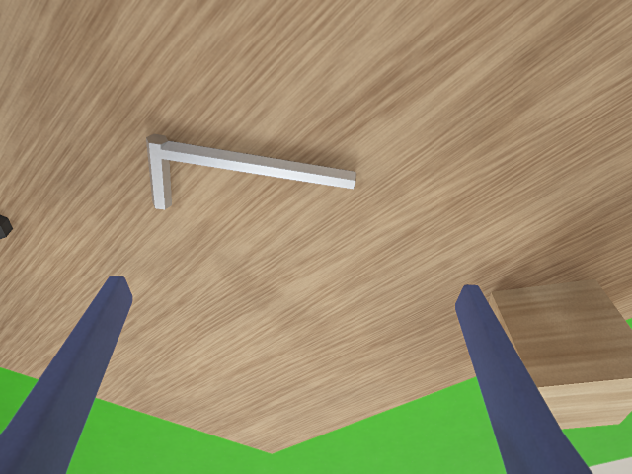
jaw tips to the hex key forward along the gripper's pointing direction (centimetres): 2.9
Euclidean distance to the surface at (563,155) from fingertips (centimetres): 10.4
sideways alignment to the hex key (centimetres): 2.2 to the left
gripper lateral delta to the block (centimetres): 11.3 to the right
